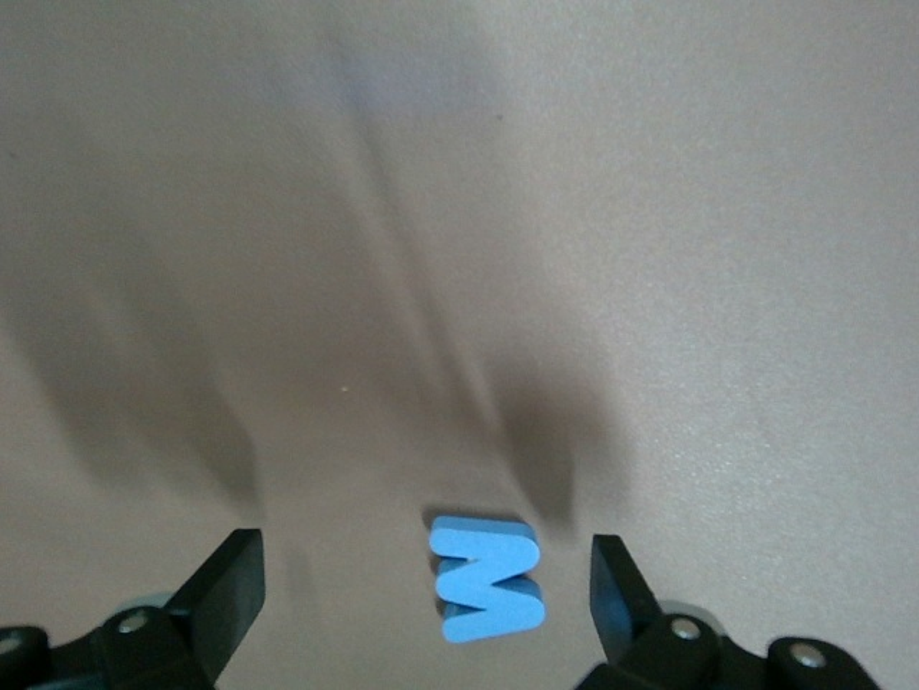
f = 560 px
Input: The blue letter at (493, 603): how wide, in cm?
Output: 2.8
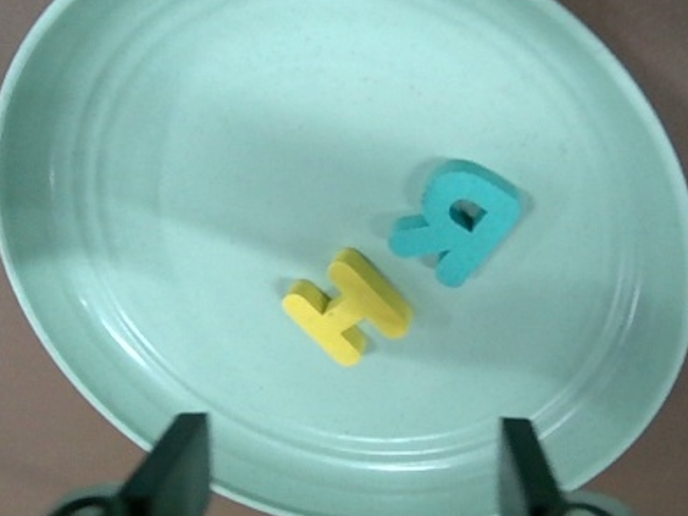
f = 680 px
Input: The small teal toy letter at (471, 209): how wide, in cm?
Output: 2.4
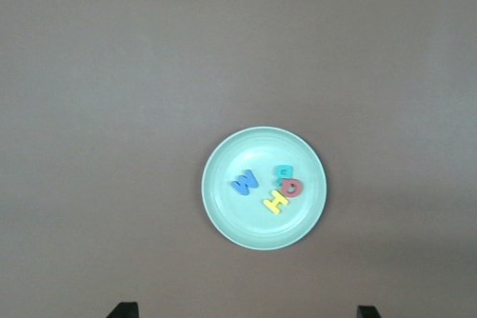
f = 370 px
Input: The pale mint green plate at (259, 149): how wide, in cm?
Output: 20.0
